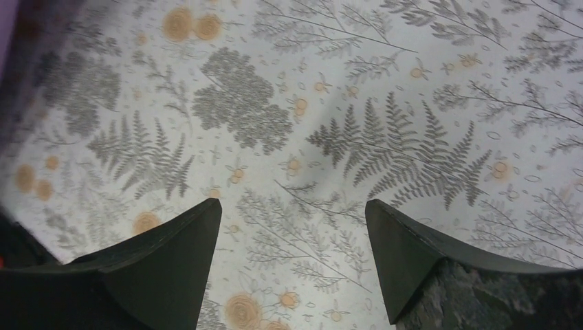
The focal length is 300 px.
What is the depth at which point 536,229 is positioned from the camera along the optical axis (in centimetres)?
23.6

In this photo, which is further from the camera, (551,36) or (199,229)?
(551,36)

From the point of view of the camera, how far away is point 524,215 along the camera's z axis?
0.781 feet

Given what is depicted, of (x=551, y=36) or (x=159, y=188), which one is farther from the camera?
(x=159, y=188)

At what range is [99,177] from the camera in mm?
366

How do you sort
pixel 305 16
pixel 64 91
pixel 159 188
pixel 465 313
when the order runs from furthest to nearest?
pixel 64 91 → pixel 159 188 → pixel 305 16 → pixel 465 313

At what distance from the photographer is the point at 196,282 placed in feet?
0.381

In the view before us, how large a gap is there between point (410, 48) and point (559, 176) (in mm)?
158

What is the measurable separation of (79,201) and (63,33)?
0.223 m

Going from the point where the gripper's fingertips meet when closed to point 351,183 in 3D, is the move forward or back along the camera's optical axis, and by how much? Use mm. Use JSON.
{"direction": "forward", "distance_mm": 129}

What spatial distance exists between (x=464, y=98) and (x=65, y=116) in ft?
1.520

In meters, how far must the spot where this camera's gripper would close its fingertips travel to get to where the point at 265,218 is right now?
0.159

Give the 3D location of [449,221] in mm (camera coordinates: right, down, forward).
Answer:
(133, 46, 254)

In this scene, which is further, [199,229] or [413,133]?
[413,133]

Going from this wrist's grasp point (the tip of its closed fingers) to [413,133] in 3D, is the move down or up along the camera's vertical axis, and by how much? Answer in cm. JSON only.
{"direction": "up", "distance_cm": 5.0}

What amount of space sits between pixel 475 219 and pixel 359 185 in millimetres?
99

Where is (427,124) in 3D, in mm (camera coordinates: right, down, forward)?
(117, -39, 260)

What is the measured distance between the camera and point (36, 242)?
394 millimetres

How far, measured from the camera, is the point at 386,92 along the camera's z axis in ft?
0.886

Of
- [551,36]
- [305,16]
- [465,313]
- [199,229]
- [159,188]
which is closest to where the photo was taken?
[465,313]

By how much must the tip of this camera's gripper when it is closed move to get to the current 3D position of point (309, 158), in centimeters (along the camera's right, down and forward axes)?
(1.6, -2.8, 14.0)

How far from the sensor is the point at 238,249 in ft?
1.016

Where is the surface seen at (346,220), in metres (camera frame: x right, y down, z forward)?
(0.048, 0.049, 0.279)

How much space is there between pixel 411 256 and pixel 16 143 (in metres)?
0.532

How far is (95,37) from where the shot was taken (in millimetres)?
372

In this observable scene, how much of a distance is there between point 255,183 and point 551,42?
0.280 metres

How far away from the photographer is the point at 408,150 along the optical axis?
0.264m
